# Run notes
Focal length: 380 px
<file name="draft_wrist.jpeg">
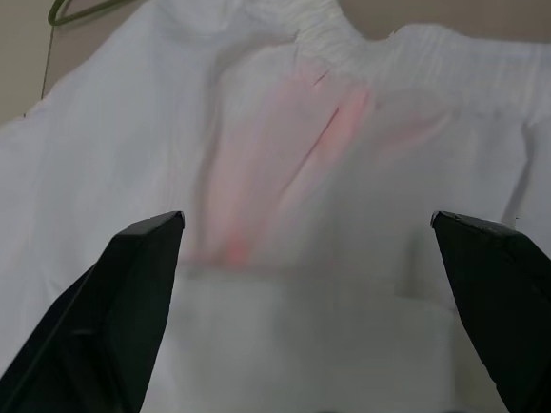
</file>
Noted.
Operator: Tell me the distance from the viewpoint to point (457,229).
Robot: Point (457,229) lies at roughly 4 in from the camera.
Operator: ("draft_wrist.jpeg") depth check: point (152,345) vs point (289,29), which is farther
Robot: Of point (152,345) and point (289,29), the one with the larger depth is point (289,29).
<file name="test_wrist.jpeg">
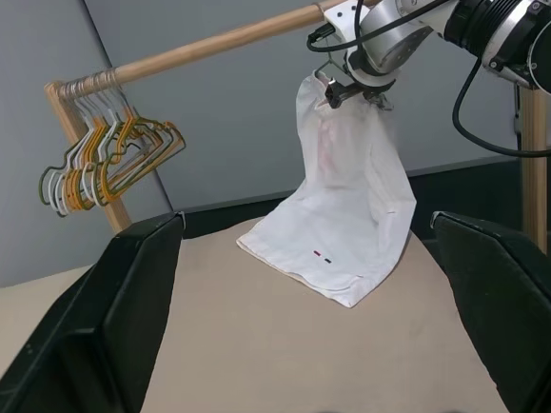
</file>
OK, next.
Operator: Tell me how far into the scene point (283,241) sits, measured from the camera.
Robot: The camera is separated from point (283,241) by 22 in.
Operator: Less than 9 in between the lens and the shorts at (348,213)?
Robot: no
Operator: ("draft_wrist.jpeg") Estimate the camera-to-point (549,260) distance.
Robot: The estimated depth of point (549,260) from the camera is 3 in.
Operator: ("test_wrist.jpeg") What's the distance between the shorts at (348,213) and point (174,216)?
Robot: The 3D distance between the shorts at (348,213) and point (174,216) comes to 19 in.
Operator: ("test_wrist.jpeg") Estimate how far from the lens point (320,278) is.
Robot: From where the picture was taken, point (320,278) is about 18 in away.
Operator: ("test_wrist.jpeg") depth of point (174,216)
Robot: Along the camera's viewing axis, point (174,216) is 4 in out.
